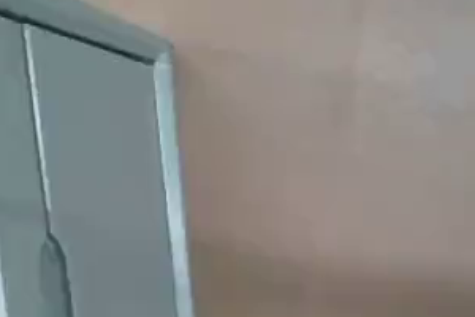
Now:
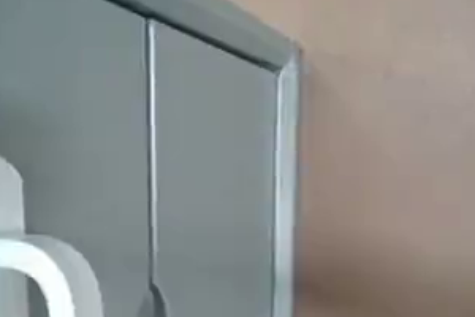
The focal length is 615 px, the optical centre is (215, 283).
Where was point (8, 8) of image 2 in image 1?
out of view
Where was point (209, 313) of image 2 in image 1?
[107, 264]
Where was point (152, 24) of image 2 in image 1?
[27, 28]
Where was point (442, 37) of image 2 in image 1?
[282, 25]
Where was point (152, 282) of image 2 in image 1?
[50, 233]
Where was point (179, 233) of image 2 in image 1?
[71, 196]
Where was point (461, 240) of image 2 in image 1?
[318, 190]
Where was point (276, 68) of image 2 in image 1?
[150, 61]
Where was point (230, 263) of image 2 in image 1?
[123, 225]
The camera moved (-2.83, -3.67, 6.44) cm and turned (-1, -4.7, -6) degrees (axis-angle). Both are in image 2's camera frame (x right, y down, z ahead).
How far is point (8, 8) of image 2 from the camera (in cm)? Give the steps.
Match in image 1: out of view, so can't triangulate
Estimated depth ≈ 16.1 cm
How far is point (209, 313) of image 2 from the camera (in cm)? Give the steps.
Match in image 1: (107, 264)
Lens distortion: small
Without the rotation = (107, 264) rotated by (1, 4.7, 6) degrees = (161, 245)
Shift in y = 245 - 313 = -68 px
Pixels from centre = 245 - 283 = -38 px
Depth = (focal length · move down - pixels from centre · move ahead) / shift = (615 · (-3.67) - (-38) · 6.44) / (-68) = (-2257.05 - (-244.72)) / (-68) = -2012.33 / (-68) = 29.6 cm
